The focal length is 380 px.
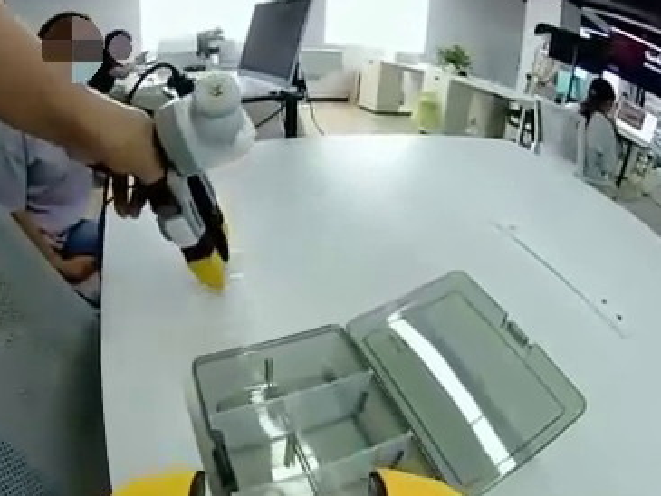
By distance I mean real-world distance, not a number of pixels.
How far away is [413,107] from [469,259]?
13.972ft

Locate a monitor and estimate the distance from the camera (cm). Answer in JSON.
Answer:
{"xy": [276, 42], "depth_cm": 88.1}

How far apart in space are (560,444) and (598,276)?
0.364 m

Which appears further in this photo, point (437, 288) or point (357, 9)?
point (357, 9)

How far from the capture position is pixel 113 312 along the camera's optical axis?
0.337 m

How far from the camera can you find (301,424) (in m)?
0.248

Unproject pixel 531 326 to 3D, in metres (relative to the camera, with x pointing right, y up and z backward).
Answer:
(0.231, -0.080, -0.385)

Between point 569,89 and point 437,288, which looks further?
point 569,89

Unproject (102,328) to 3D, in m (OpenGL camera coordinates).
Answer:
(-0.220, -0.073, -0.316)

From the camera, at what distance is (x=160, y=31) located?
324.8 centimetres

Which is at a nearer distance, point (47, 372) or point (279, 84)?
point (47, 372)

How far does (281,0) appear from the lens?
0.861m

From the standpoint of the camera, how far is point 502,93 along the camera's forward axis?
320.5 cm

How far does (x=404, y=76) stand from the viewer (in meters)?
4.328

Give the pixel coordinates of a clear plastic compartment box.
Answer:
(290,442)

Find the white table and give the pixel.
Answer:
(643, 460)

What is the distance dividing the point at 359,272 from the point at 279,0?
0.840m

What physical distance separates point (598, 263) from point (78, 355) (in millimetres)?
746

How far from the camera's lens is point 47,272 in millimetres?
281

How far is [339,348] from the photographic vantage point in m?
0.286
